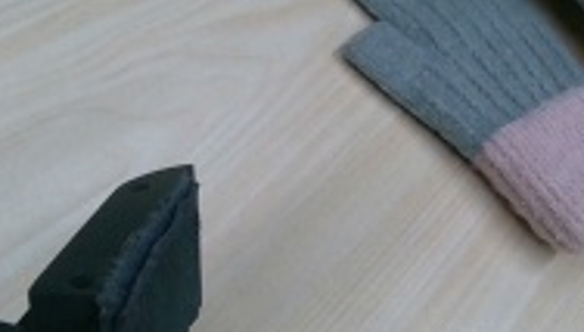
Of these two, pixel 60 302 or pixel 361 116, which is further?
pixel 361 116

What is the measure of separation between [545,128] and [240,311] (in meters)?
0.138

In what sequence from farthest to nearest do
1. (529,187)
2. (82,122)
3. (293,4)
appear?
(293,4) > (529,187) > (82,122)

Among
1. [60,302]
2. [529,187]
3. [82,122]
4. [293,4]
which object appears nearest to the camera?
[60,302]

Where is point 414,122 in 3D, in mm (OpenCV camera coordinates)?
(48, -17, 257)

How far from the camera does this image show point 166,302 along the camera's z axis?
0.087 meters

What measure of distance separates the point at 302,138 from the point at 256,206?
0.034 metres

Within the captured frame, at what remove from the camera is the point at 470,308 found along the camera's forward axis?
22.2cm

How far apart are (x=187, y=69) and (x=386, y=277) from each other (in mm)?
98

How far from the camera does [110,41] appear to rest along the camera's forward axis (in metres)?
0.231

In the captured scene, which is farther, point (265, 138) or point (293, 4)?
point (293, 4)

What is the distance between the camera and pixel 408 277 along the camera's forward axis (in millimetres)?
220

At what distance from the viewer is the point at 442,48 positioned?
0.881 feet

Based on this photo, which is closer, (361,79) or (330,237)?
(330,237)

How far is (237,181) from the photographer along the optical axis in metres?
0.218

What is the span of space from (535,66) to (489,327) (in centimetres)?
11.9

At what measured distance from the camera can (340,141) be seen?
240mm

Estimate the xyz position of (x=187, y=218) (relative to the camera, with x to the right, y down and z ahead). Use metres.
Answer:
(-0.014, 0.007, 0.095)

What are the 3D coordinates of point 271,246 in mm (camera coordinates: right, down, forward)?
(-6, 25, 211)

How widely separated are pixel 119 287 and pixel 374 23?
21.4 cm

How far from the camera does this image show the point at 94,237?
82 mm

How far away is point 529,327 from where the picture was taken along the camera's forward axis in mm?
225
